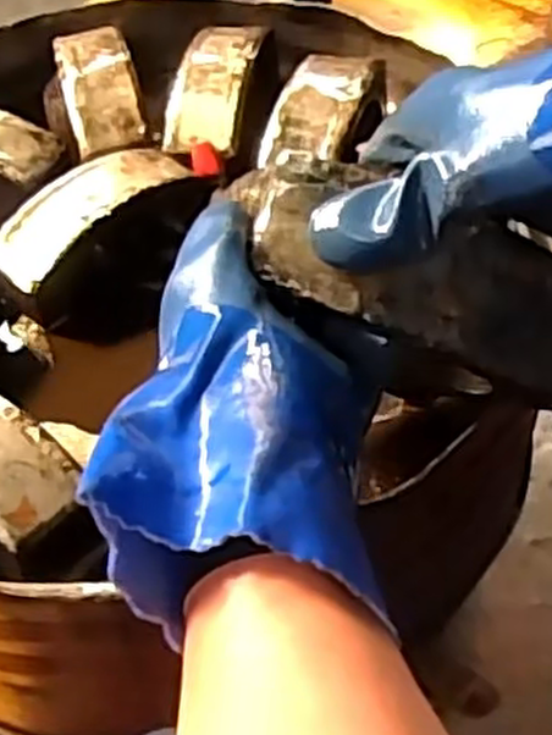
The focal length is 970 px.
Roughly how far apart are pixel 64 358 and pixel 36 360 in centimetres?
1.9

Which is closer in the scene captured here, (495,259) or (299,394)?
(299,394)

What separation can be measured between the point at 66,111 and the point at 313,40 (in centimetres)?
21.0

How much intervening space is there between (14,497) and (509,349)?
26.6 cm

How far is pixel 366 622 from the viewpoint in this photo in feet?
0.974

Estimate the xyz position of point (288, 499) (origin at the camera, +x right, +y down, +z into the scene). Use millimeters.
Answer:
(4, 42, 307)

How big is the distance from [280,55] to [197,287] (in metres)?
0.493

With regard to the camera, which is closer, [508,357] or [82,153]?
[508,357]

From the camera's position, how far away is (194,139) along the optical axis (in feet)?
2.367

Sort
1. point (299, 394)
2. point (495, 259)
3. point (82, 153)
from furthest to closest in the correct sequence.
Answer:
point (82, 153) → point (495, 259) → point (299, 394)

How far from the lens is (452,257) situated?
0.412 m

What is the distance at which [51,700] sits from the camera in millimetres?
561

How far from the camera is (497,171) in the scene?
0.371 meters

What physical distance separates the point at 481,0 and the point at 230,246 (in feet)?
4.034

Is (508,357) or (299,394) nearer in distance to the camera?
(299,394)

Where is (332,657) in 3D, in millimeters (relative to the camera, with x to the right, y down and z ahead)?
(16, 82, 277)

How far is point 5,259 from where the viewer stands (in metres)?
0.665

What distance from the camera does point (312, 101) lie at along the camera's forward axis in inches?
28.14

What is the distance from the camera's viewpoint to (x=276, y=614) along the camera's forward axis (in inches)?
11.29

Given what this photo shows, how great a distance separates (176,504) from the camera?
12.08 inches

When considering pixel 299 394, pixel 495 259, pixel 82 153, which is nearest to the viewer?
pixel 299 394

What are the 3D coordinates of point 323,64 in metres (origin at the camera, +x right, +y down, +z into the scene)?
(0.035, -0.234, 0.754)

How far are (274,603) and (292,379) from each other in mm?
89
